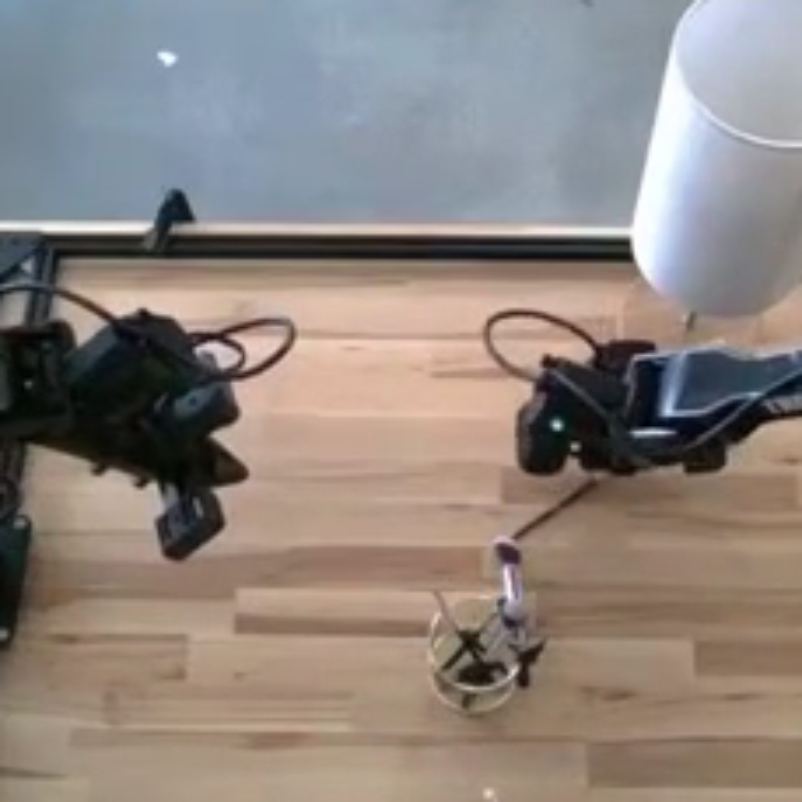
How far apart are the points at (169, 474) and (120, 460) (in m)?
0.044
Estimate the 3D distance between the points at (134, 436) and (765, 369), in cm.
46.1
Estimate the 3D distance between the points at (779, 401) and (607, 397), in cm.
14.4
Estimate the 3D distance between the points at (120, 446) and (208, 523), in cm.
8.6
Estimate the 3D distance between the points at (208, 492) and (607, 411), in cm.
31.8
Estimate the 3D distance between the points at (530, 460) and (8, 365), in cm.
45.4
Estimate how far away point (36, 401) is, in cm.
78.5
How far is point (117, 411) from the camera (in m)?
0.774
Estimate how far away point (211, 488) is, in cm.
84.6
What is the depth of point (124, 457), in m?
0.831
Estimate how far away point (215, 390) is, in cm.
83.2
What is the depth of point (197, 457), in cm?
87.3
